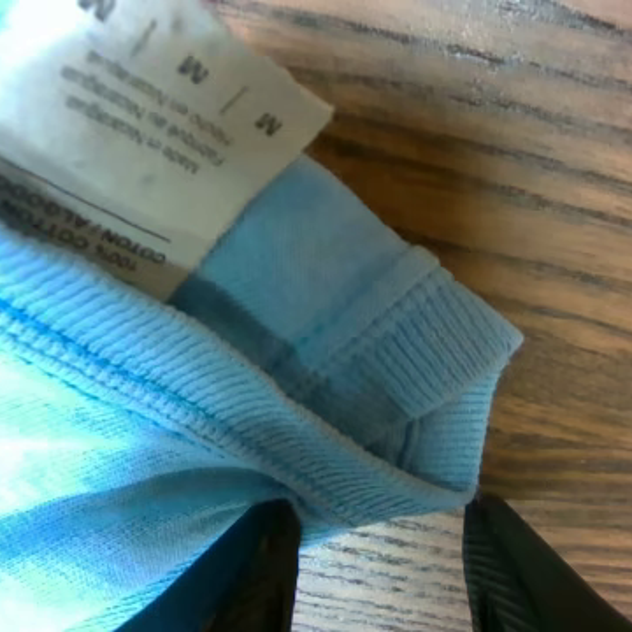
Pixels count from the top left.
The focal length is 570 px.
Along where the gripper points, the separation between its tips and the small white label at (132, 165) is 0.009 metres.
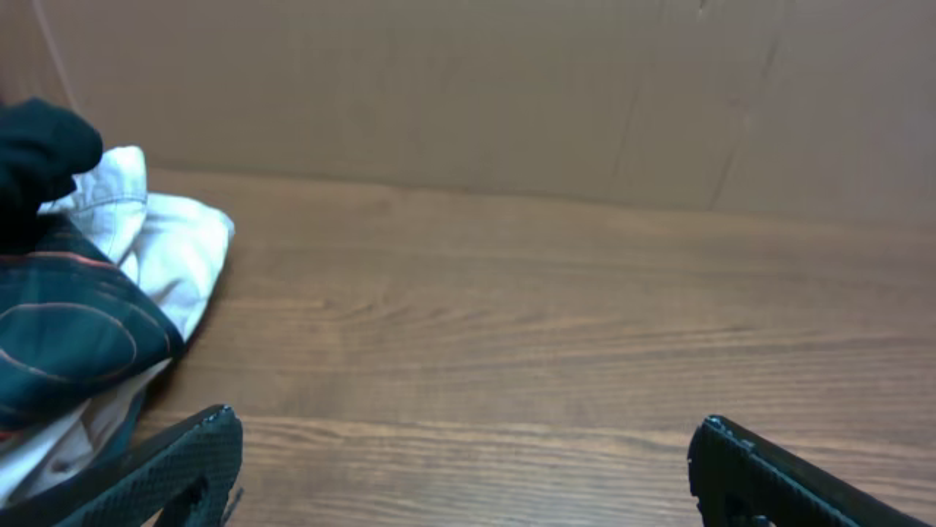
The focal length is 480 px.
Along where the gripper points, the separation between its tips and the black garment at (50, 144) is 0.164 metres.
